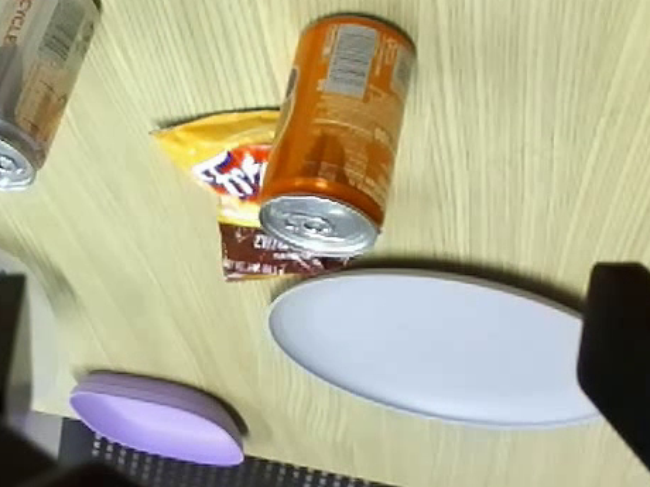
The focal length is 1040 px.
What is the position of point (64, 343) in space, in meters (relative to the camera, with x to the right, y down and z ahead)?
(-0.246, 0.096, 0.963)

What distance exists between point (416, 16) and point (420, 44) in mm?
21

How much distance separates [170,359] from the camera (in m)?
0.94

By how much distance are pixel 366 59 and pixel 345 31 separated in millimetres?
17

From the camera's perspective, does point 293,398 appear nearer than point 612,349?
No

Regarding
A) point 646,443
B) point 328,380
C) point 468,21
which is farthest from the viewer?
point 328,380

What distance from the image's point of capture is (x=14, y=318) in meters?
0.14

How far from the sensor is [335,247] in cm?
47.4

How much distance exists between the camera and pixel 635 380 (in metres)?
0.16

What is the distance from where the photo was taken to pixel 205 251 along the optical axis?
2.373 ft

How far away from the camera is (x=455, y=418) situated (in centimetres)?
89.9

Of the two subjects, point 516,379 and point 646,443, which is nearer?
point 646,443

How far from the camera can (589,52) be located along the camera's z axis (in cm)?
47.5

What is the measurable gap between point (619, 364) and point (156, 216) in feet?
1.81

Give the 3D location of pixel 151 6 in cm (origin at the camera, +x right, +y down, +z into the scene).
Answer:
(-8.3, -11.5, 49.4)

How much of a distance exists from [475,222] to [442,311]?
11.9cm

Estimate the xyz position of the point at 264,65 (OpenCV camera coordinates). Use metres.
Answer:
(-0.030, -0.089, 0.521)

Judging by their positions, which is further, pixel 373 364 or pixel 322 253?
pixel 373 364

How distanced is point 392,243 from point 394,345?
0.16 metres

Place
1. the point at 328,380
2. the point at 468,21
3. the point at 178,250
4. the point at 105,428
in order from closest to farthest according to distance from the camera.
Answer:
the point at 468,21 < the point at 178,250 < the point at 328,380 < the point at 105,428

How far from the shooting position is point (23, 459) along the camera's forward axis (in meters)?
0.10

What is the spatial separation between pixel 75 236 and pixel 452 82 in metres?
0.34

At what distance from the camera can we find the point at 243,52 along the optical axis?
515 millimetres
